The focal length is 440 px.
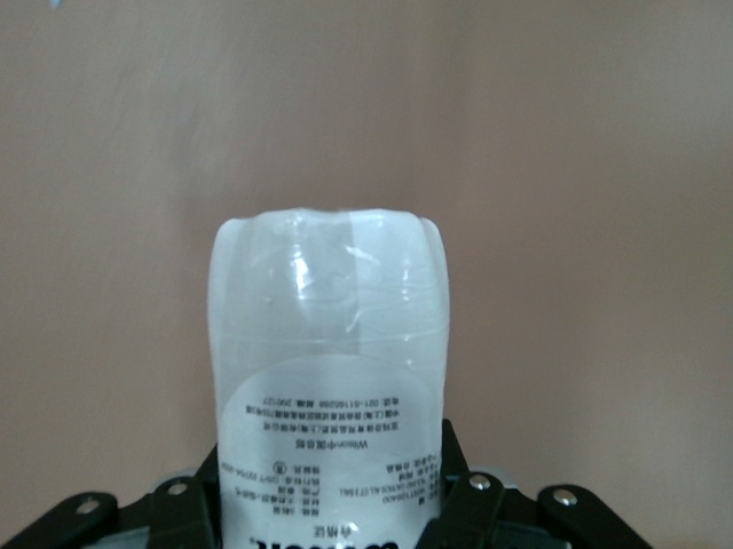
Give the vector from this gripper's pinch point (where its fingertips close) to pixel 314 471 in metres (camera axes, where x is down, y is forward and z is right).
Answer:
(-0.015, -0.063, -0.002)

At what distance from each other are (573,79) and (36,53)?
25.5 cm

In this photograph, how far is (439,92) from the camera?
0.222 m

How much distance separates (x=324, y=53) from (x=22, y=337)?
0.189 meters

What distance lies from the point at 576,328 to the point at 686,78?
6.22 inches

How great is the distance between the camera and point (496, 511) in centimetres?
10.1

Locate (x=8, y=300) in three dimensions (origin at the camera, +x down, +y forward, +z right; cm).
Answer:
(1.1, 19.3, -15.9)

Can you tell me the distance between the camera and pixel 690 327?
28.1 cm

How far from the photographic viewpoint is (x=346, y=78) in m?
0.211

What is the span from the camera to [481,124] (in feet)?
0.754

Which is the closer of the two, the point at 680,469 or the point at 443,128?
the point at 443,128

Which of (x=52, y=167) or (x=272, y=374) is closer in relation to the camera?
(x=272, y=374)

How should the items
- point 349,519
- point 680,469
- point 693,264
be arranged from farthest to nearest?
1. point 680,469
2. point 693,264
3. point 349,519

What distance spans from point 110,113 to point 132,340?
4.02 inches

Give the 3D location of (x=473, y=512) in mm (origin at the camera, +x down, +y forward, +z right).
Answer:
(53, 99, 23)

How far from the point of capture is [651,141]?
255 mm

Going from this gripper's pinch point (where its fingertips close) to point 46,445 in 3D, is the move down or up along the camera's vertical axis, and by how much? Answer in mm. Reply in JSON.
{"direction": "down", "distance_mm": 19}

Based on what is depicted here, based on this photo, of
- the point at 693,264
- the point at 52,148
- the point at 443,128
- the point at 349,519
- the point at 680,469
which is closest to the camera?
the point at 349,519

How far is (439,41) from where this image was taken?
21.9cm

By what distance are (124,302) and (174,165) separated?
0.221 feet

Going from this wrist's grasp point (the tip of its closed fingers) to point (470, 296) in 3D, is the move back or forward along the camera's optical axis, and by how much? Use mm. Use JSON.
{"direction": "forward", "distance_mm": 79}

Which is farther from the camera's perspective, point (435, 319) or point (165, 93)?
point (165, 93)

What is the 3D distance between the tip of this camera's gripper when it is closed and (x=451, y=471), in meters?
0.055

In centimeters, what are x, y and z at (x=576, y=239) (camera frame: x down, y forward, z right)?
(-2.1, 25.3, 11.9)

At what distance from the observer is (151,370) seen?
0.691 feet

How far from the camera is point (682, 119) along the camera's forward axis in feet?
0.844

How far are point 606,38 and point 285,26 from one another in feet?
0.565
